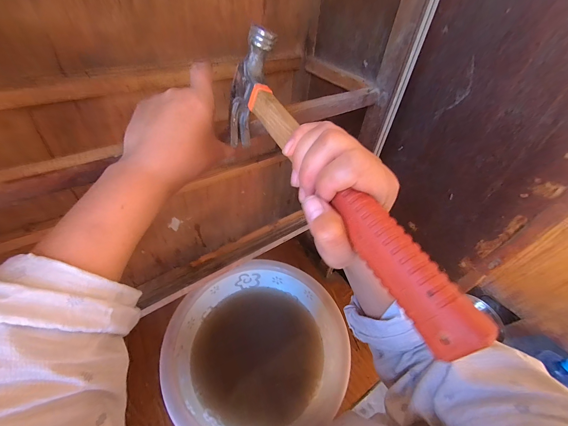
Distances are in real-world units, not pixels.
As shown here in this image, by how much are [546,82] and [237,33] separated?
458 millimetres

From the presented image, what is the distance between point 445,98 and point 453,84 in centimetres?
2.1

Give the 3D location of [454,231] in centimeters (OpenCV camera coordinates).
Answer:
(33.0, 3.7, 48.3)

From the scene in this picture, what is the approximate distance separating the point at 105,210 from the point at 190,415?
1.457 ft

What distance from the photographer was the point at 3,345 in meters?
0.14

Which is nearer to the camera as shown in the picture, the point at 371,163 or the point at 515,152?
the point at 371,163

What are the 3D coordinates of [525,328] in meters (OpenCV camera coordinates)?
(1.426, 0.681, 1.470)

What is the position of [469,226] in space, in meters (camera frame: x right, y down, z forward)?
(0.340, 0.025, 0.455)

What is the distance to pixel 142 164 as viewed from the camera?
0.648 feet

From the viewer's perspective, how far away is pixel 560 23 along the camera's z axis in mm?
288

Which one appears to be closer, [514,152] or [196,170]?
[196,170]

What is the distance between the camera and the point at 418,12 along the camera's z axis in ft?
1.07

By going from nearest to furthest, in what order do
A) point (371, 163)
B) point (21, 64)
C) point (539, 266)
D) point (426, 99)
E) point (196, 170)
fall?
point (371, 163)
point (196, 170)
point (21, 64)
point (426, 99)
point (539, 266)

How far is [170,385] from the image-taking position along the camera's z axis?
452mm

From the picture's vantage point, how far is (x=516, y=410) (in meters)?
0.19

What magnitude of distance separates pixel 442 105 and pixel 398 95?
78 mm

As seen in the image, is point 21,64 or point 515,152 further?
point 515,152

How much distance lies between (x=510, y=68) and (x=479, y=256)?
308 mm

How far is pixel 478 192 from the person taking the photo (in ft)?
1.38

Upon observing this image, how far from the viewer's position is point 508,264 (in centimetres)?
140.9

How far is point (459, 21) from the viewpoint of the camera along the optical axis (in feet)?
1.17

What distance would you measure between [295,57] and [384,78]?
22.0 centimetres

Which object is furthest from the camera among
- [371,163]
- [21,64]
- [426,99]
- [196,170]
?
[426,99]
